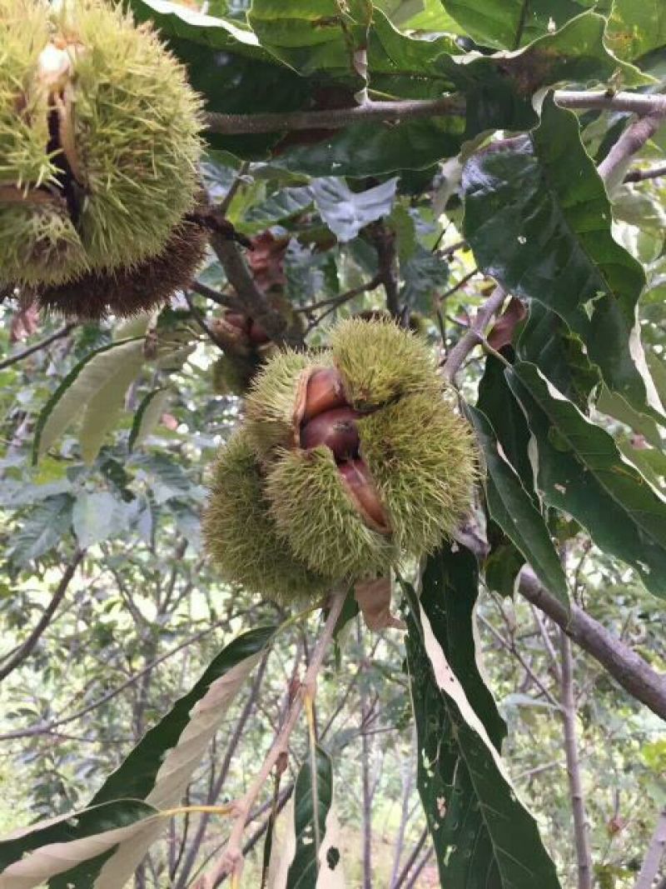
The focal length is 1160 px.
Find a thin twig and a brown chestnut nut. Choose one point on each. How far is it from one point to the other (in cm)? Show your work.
Thin twig: pixel (332, 116), depth ~ 36.1 cm
Brown chestnut nut: pixel (364, 494), depth ~ 36.9 cm
Offset across the image ~ 11.9 cm
Depth offset = 36.9 - 36.1 = 0.8 cm
Straight-line distance = sqrt(offset across the image**2 + depth offset**2) = sqrt(11.9**2 + 0.8**2) = 11.9 cm
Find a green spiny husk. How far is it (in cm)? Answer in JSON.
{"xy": [251, 532], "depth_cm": 40.1}
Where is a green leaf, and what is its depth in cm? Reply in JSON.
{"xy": [517, 510], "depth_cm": 37.3}
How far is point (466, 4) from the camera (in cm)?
35.6
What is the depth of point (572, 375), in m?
0.409
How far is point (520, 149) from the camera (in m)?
0.376
